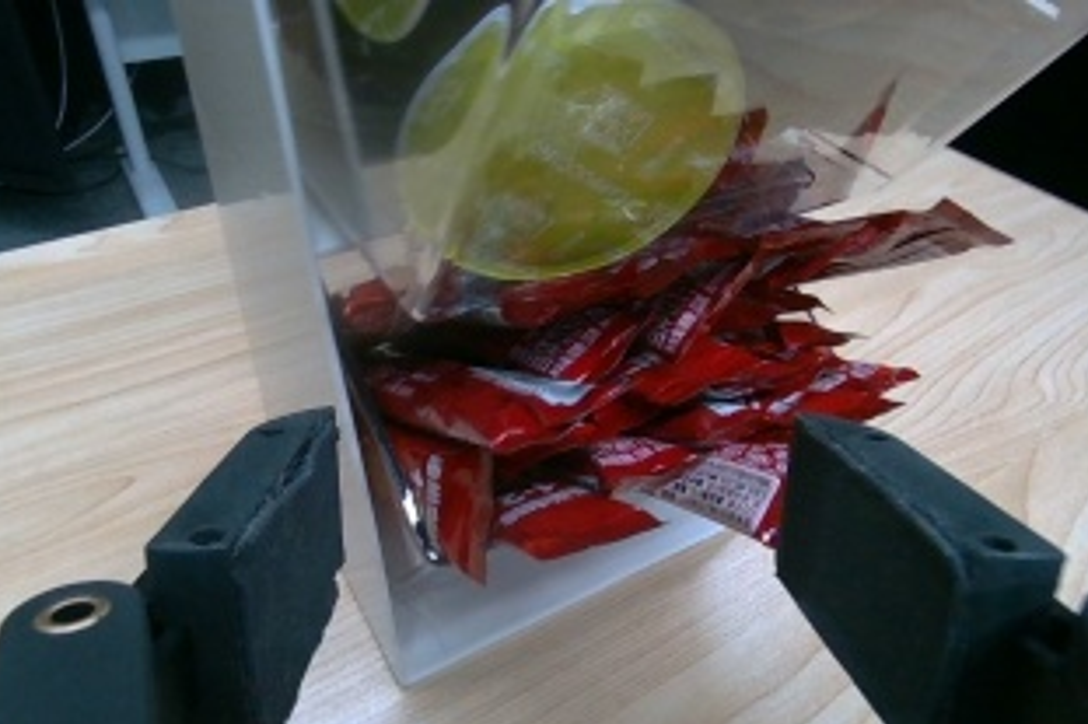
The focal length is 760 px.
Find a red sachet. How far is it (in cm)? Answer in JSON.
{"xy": [561, 519], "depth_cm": 14.7}
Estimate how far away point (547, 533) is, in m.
0.14
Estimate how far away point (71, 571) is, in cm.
24.1
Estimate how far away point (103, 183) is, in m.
1.59
